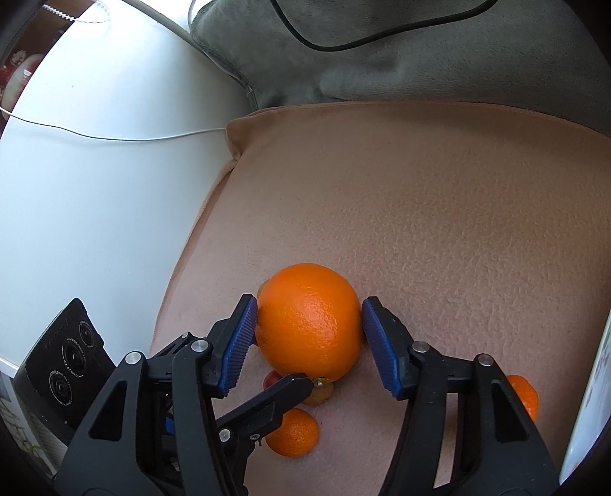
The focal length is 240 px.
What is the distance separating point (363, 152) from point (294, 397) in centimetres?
18.9

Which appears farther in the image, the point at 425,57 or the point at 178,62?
the point at 178,62

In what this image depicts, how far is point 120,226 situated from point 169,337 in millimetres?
174

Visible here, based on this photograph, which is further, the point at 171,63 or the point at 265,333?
the point at 171,63

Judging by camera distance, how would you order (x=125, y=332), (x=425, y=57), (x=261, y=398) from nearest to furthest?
(x=261, y=398)
(x=425, y=57)
(x=125, y=332)

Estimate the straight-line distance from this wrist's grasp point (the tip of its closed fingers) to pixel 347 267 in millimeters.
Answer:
49

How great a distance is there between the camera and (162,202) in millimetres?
285

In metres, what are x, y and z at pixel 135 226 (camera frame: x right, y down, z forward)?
(-0.238, -0.020, 0.264)

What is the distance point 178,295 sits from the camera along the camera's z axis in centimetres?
30.4

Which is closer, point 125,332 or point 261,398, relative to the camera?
point 261,398

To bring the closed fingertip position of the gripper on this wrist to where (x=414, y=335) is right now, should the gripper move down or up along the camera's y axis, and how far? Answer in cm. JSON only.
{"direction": "down", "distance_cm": 1.9}

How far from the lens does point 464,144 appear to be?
134 mm

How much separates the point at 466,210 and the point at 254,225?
200mm

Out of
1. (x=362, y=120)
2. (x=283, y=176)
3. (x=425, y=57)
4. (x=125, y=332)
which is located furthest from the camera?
(x=125, y=332)

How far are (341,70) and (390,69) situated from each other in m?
0.059

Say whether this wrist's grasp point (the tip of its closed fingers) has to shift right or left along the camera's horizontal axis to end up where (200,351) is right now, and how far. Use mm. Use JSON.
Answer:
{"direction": "left", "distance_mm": 38}

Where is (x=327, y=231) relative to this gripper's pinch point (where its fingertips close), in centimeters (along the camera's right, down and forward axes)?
(1.5, -4.4, 5.8)

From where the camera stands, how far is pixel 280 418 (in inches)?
3.54

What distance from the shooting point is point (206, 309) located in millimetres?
248

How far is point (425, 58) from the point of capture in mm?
112

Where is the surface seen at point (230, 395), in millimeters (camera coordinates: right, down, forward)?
(-72, 145, 178)

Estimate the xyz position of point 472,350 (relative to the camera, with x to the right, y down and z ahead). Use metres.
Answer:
(0.090, 0.060, 0.094)

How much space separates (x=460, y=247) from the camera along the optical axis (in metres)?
0.120

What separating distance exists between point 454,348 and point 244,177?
0.982 feet

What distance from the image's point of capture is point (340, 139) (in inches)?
8.44

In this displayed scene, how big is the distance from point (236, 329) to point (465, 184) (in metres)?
0.159

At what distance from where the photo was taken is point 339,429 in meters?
0.117
